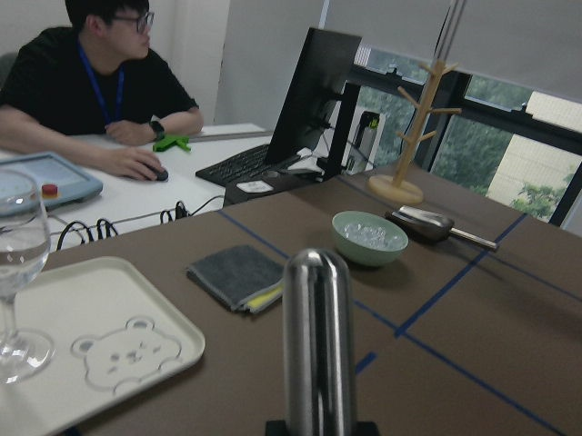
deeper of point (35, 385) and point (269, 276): Point (269, 276).
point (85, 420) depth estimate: 0.348 metres.
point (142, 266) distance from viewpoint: 0.519 metres.
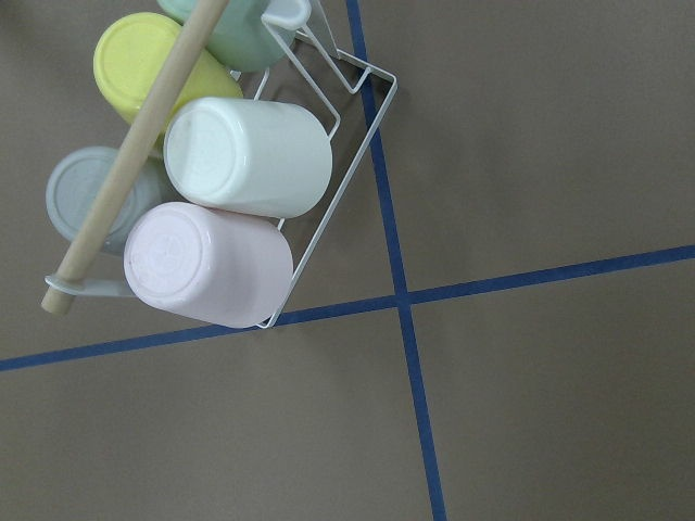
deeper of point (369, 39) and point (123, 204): Point (369, 39).
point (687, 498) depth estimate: 0.361 metres.
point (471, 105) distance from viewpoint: 0.403 metres.
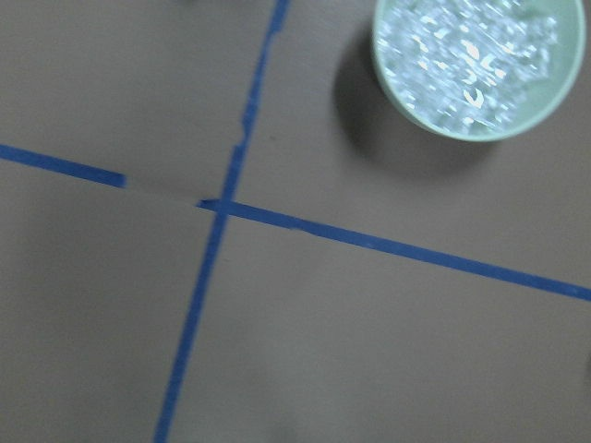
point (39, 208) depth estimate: 0.292 metres.
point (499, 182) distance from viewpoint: 0.326 metres.
